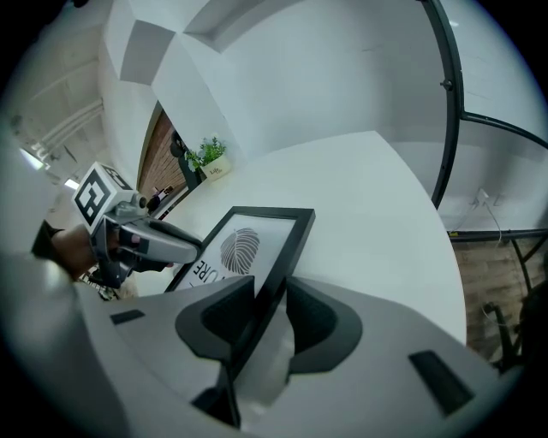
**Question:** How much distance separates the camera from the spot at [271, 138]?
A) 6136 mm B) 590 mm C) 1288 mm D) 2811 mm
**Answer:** B) 590 mm

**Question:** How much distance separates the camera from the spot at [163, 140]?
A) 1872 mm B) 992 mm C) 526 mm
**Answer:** B) 992 mm

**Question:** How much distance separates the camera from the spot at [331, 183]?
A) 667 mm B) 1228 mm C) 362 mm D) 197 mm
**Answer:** D) 197 mm

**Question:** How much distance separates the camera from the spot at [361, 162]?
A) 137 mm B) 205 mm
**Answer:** B) 205 mm

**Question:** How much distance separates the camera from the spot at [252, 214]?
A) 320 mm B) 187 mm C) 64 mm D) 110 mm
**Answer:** B) 187 mm

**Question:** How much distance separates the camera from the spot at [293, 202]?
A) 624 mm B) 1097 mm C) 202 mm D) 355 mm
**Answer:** C) 202 mm

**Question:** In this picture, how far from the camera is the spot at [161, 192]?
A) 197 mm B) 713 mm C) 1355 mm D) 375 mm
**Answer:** C) 1355 mm

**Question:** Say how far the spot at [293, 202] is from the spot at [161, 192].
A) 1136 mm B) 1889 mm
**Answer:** B) 1889 mm

